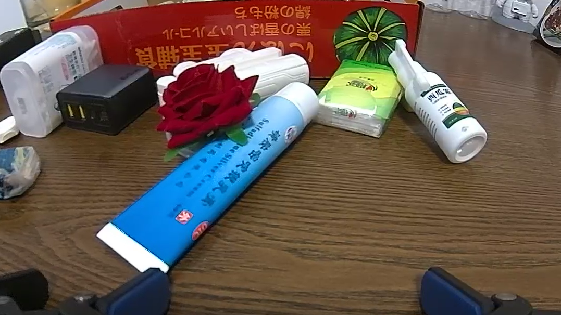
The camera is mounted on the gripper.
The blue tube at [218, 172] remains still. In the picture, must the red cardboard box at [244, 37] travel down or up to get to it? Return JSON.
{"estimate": "down"}

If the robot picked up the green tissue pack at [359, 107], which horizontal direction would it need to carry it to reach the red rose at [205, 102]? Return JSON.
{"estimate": "left"}

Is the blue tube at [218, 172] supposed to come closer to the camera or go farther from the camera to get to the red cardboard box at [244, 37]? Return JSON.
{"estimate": "farther"}

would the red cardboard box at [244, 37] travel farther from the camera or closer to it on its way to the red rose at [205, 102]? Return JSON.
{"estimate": "closer"}

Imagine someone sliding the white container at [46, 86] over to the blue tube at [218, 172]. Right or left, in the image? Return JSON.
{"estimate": "right"}

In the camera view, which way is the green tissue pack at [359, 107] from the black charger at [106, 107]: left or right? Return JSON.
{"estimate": "right"}

